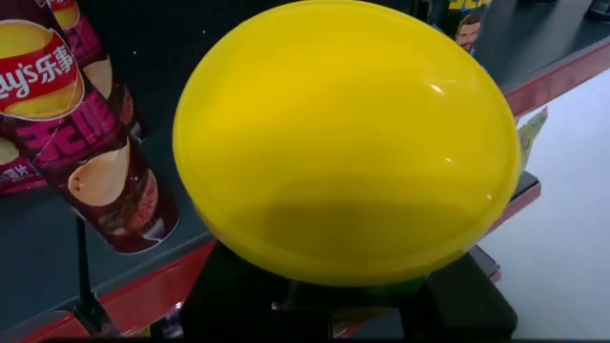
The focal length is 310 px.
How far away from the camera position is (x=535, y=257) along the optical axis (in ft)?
3.871

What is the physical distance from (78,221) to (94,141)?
0.499 ft

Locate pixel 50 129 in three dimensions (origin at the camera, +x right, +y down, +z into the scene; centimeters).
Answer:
(-14.3, -2.8, 17.2)

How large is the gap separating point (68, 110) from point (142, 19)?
0.298 metres

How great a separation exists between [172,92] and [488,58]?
0.452m

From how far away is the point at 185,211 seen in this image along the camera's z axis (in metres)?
0.290

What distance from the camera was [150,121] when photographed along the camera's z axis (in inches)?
15.88

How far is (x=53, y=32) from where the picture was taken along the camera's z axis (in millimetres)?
166

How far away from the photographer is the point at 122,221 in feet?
0.766

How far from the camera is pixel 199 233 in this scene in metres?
0.270

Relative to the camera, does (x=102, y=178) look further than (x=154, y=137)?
No

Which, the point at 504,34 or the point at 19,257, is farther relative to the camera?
the point at 504,34

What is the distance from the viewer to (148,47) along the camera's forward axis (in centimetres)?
42.6

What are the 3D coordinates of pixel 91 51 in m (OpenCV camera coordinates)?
(-0.207, -0.122, 0.296)

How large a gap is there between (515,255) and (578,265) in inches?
7.45

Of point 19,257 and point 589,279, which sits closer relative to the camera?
point 19,257

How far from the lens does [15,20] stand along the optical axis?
14.8cm

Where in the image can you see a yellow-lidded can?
(348,138)
